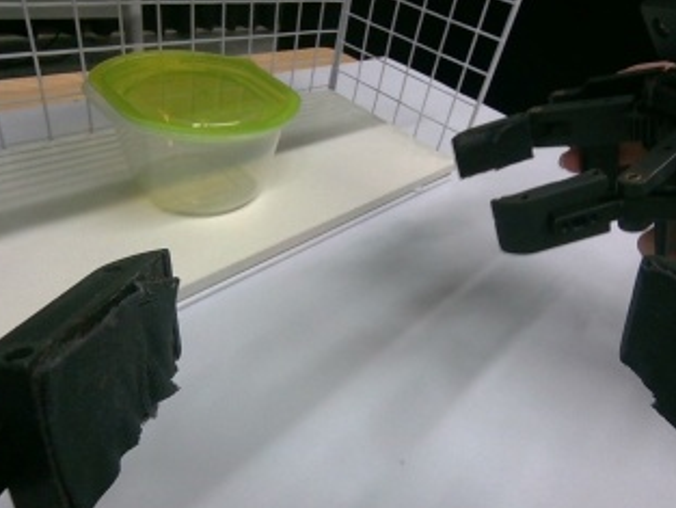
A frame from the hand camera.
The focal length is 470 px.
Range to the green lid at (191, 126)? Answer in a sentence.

Seen from the camera, the green lid at (191, 126) lies at a depth of 22.6 cm.

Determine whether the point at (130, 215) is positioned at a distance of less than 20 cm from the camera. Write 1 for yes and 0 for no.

0

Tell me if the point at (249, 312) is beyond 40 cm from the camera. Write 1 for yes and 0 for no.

0

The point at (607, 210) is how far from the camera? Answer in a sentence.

From the viewpoint of this photo, the point at (607, 210) is 16.3 cm away.

